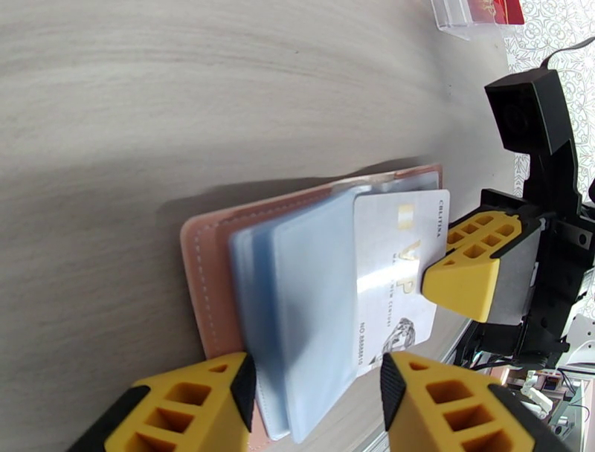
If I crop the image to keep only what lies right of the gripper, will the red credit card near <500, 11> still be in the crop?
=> yes
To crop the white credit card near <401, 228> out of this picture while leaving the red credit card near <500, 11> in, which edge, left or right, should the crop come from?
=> left
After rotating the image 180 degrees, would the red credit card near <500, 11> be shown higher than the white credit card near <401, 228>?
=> no
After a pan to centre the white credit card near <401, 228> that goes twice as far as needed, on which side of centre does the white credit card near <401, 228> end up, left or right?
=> left
